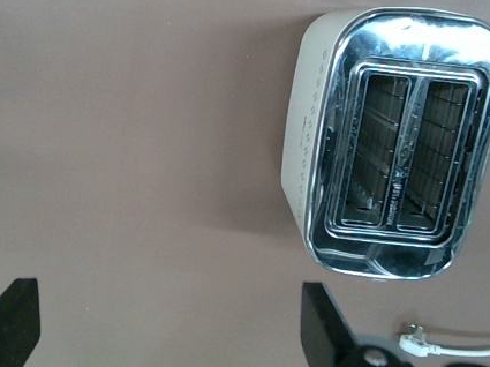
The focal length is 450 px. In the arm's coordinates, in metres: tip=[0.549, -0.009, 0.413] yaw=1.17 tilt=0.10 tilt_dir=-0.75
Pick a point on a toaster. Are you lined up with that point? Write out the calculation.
Toaster: at (397, 97)
Where the gripper would land: (202, 106)
Offset right in the image ≈ 0.181 m
Offset up in the image ≈ 0.033 m
Image right, in the arm's axes = (cos(yaw), sin(yaw)) = (cos(1.17), sin(1.17)) = (0.390, 0.921)
Image up, in the arm's axes = (-sin(yaw), cos(yaw)) = (-0.921, 0.390)
Move = offset right · image right + offset up · image up = 0.181 · (0.390, 0.921) + 0.033 · (-0.921, 0.390) = (0.040, 0.180) m
Goal = tip + move = (0.549, -0.009) + (0.040, 0.180) = (0.589, 0.171) m
Length of the move = √(0.040² + 0.180²) = 0.184 m
Lined up (within 0.02 m)? 0.184 ≥ 0.02, so no
